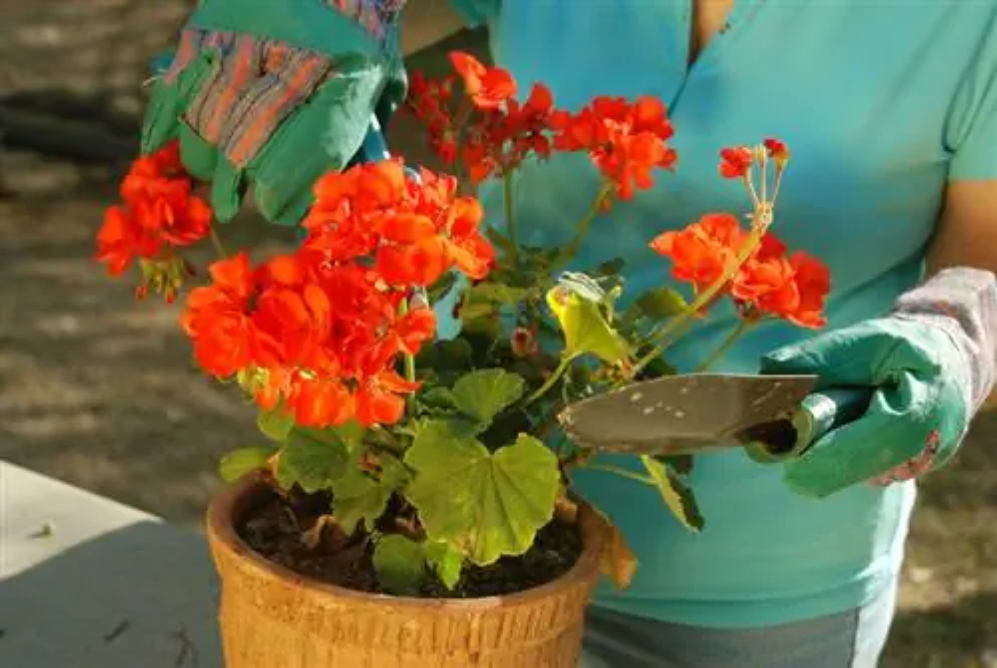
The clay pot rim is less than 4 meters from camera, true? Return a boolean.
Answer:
True
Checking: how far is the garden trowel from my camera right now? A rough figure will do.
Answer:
1.6 meters
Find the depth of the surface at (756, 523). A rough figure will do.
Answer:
2.0 meters
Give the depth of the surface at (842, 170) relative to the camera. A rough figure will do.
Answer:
1.9 meters
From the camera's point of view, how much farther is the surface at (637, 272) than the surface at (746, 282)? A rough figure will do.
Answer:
0.3 meters
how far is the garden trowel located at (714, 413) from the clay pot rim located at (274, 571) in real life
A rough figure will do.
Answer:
0.3 meters
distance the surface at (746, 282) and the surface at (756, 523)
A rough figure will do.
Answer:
0.4 meters
